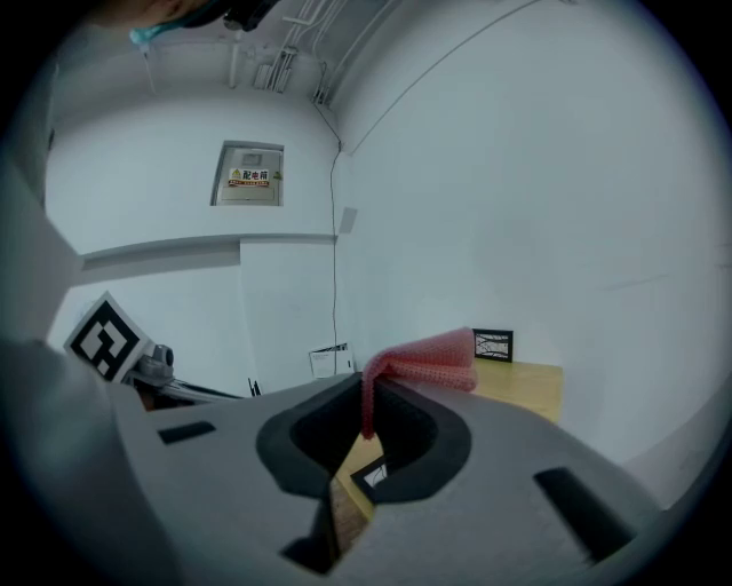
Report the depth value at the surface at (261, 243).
approx. 96.7 centimetres
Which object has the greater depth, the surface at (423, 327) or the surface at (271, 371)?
the surface at (271, 371)
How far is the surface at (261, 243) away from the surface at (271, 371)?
approx. 80.8 centimetres
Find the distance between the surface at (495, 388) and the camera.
approx. 35.6 centimetres
